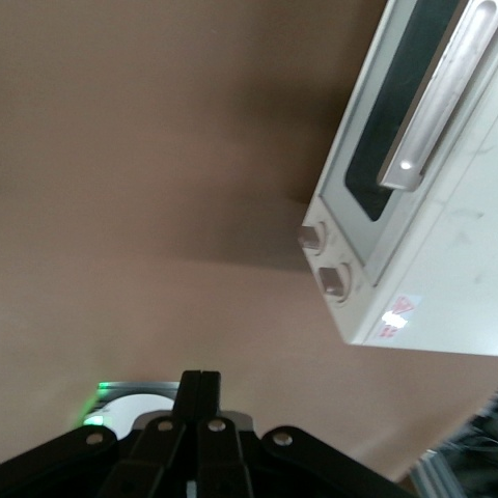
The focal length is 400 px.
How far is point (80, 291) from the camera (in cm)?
53.1
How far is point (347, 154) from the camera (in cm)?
40.3
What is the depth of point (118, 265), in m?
0.515
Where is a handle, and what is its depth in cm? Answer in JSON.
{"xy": [444, 99], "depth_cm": 24.5}
